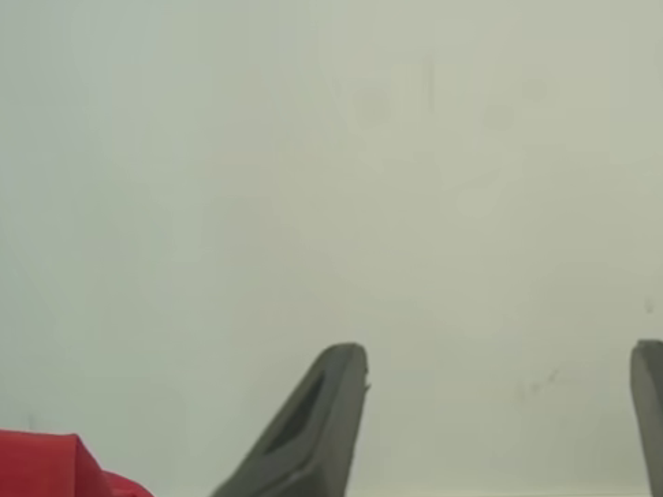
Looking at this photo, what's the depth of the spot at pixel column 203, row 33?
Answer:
approximately 21.9 inches
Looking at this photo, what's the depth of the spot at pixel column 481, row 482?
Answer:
approximately 24.0 inches
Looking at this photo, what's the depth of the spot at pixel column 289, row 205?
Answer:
approximately 22.8 inches
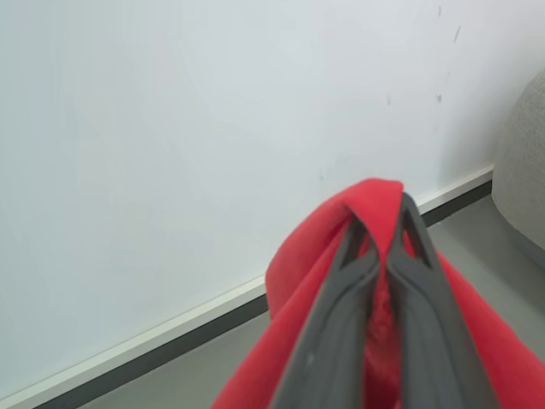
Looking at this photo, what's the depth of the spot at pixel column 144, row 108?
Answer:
approximately 17.5 inches
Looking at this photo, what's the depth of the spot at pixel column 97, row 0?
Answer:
approximately 15.2 inches
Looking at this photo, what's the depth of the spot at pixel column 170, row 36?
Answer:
approximately 16.5 inches
